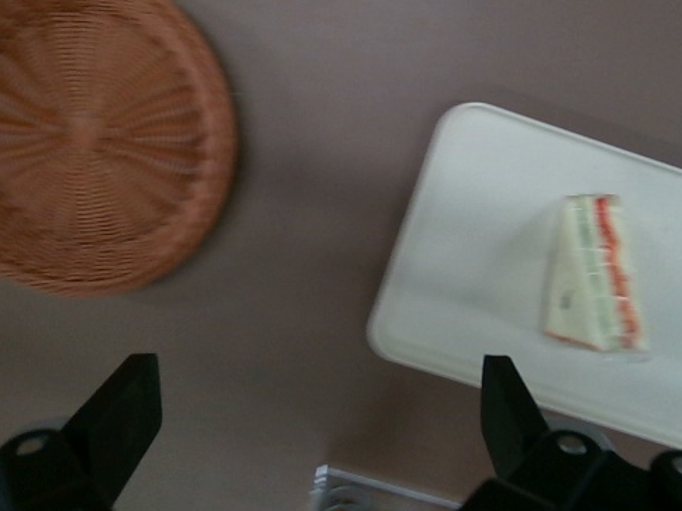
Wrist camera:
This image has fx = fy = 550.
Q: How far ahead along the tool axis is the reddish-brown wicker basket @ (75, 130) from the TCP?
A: ~36 centimetres.
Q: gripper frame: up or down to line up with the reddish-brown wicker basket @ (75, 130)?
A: Up.
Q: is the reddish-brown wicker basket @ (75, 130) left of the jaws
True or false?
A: True.
